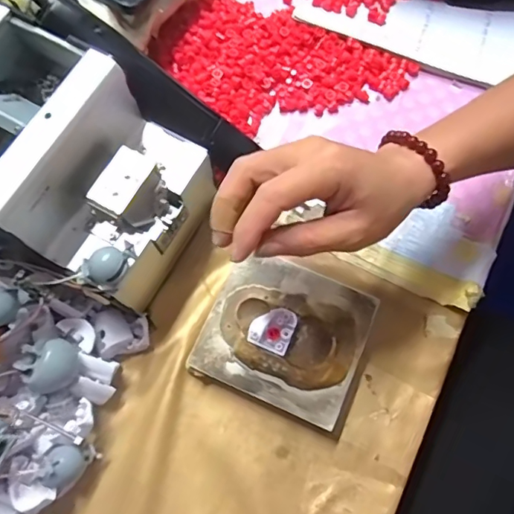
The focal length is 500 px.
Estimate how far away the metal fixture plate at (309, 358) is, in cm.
38.0
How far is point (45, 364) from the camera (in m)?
0.328
